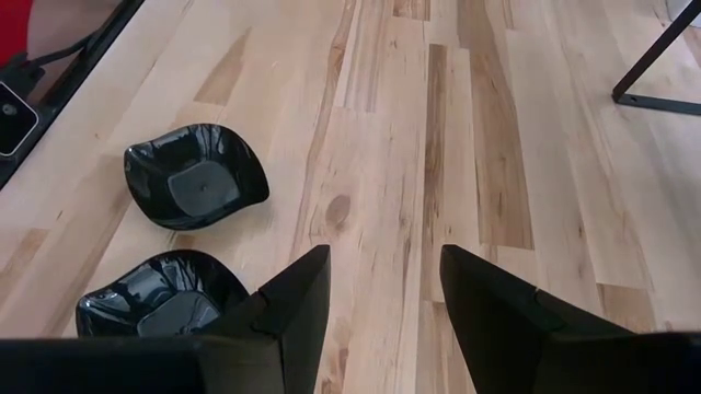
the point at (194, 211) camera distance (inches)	10.3
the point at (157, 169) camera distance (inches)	10.4
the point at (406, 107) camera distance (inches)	13.2
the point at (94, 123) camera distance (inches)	11.8
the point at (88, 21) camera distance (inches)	14.3
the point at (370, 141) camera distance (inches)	12.3
